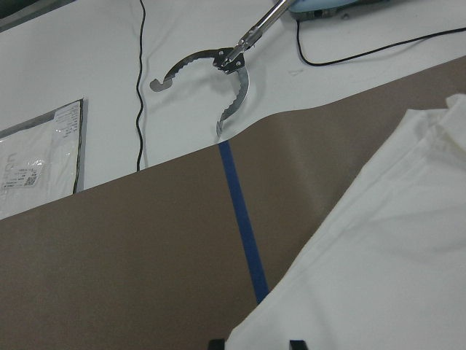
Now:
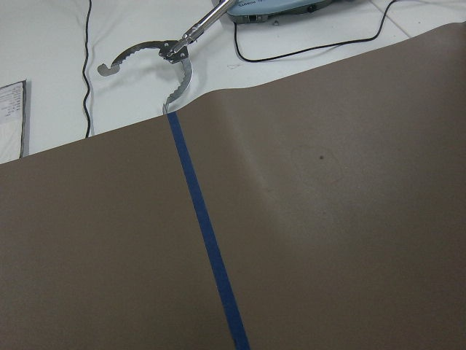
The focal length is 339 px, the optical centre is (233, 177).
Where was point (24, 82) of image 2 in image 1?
[81, 100]
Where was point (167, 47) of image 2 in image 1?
[222, 55]
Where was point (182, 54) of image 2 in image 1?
[238, 62]
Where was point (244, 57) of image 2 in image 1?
[308, 60]
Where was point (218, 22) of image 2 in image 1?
[278, 21]
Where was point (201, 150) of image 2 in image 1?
[257, 191]
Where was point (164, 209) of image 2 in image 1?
[213, 267]
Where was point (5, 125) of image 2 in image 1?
[63, 146]
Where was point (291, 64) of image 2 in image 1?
[365, 66]
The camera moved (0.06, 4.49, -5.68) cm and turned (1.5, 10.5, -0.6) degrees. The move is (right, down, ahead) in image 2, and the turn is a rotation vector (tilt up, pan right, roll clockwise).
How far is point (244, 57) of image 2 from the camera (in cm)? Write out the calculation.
In image 1: (308, 60)
Lens distortion: small
Corrected for the turn = (308, 60) rotated by (-1.5, -10.5, 0.6) degrees = (245, 73)
Disparity in y = 73 - 57 = 16 px
Pixels from centre = 73 - 177 = -104 px
Depth = (focal length * move down - pixels from centre * move ahead) / disparity = (339 * 4.49 - (-104) * (-5.68)) / 16 = (1522.11 - 590.72) / 16 = 931.39 / 16 = 58.2 cm
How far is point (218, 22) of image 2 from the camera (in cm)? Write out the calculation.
In image 1: (278, 21)
Lens distortion: small
Corrected for the turn = (278, 21) rotated by (-1.5, -10.5, 0.6) degrees = (217, 33)
Disparity in y = 33 - 22 = 11 px
Pixels from centre = 33 - 177 = -144 px
Depth = (focal length * move down - pixels from centre * move ahead) / disparity = (339 * 4.49 - (-144) * (-5.68)) / 11 = (1522.11 - 817.92) / 11 = 704.19 / 11 = 64.0 cm
